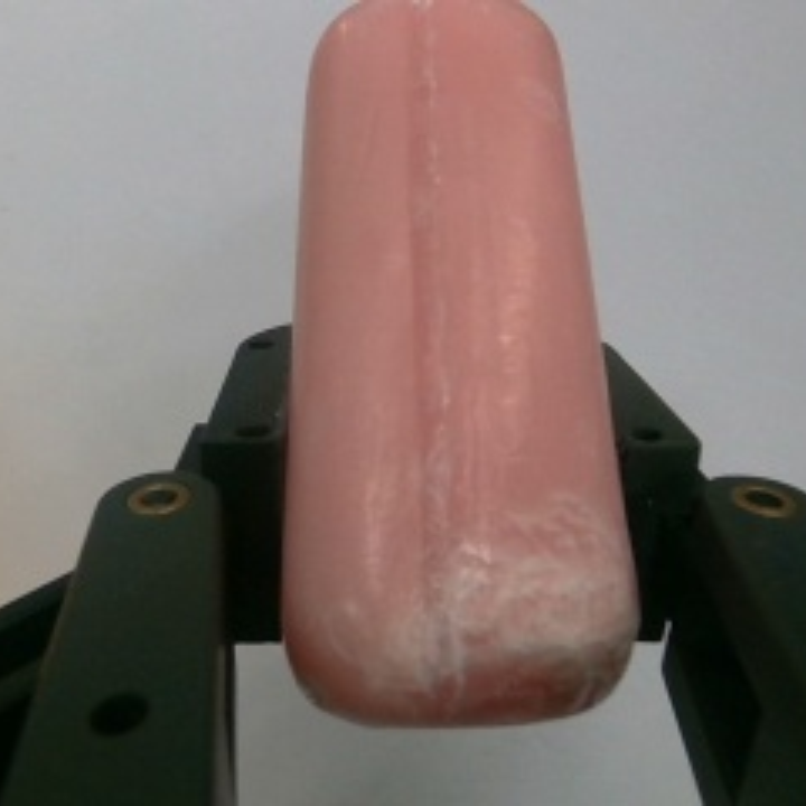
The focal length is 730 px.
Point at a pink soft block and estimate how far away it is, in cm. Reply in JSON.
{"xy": [458, 569], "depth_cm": 7.0}
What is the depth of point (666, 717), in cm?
16.8
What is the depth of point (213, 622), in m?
0.06
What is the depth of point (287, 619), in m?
0.07
